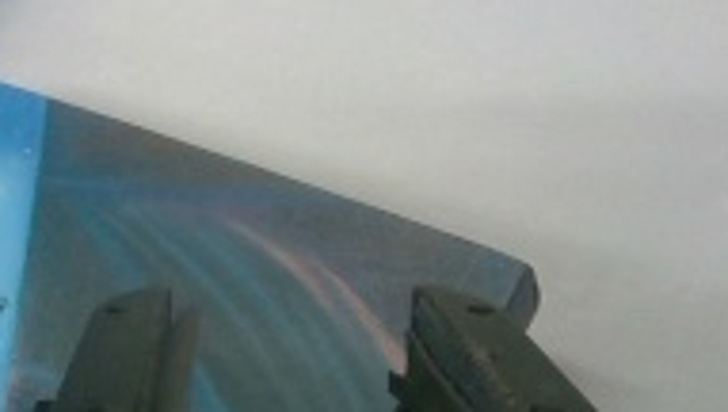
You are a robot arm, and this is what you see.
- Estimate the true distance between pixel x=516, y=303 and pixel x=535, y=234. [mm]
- About 41 mm, straight-line.
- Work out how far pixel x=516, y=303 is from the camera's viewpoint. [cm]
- Close to 14.3 cm.
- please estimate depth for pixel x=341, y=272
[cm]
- The depth is 14.8 cm.
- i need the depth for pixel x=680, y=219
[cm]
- I'd estimate 17.6 cm.
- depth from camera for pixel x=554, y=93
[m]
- It's roughly 0.201 m from the lens.
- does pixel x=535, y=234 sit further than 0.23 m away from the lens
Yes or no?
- no
